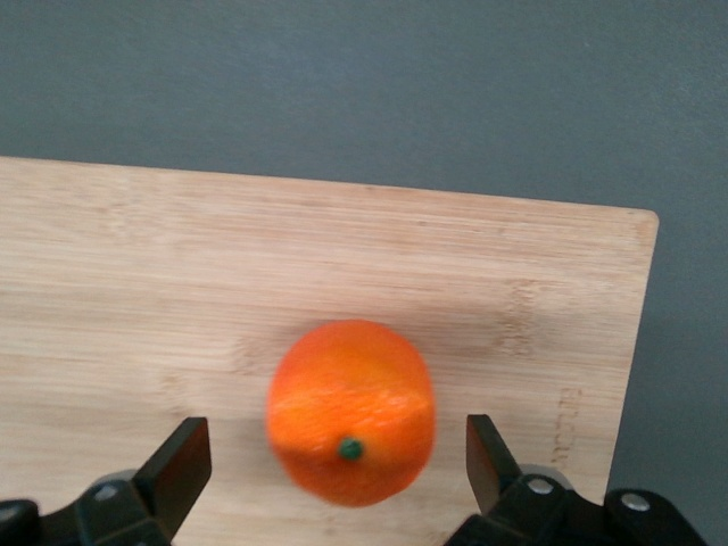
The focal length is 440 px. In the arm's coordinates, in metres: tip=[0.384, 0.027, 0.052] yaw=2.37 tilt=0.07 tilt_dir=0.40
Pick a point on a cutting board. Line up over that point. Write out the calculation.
Cutting board: at (160, 289)
Going straight down, the gripper lands at: (339, 444)
Offset right in the picture ≈ -0.085 m
Offset up in the picture ≈ 0.053 m
Picture right, in the arm's axes = (cos(yaw), sin(yaw)) = (cos(2.37), sin(2.37)) = (-0.717, 0.697)
Picture up, in the arm's axes = (-sin(yaw), cos(yaw)) = (-0.697, -0.717)
Move = offset right × picture right + offset up × picture up = -0.085 × (-0.717, 0.697) + 0.053 × (-0.697, -0.717) = (0.024, -0.097) m
Target = tip + move = (0.384, 0.027) + (0.024, -0.097) = (0.408, -0.070) m
Length of the move = √(0.024² + (-0.097)²) = 0.100 m
Lined up already (within 0.02 m)? 0.100 ≥ 0.02, so no
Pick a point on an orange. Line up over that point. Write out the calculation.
Orange: at (349, 412)
Going straight down, the gripper lands at: (339, 444)
Offset right in the picture ≈ 0.005 m
Offset up in the picture ≈ 0.019 m
Picture right, in the arm's axes = (cos(yaw), sin(yaw)) = (cos(2.37), sin(2.37)) = (-0.717, 0.697)
Picture up, in the arm's axes = (-sin(yaw), cos(yaw)) = (-0.697, -0.717)
Move = offset right × picture right + offset up × picture up = 0.005 × (-0.717, 0.697) + 0.019 × (-0.697, -0.717) = (-0.017, -0.010) m
Target = tip + move = (0.384, 0.027) + (-0.017, -0.010) = (0.367, 0.017) m
Length of the move = √((-0.017)² + (-0.010)²) = 0.01972 m
Lined up already (within 0.02 m)? 0.01972 < 0.02, so yes
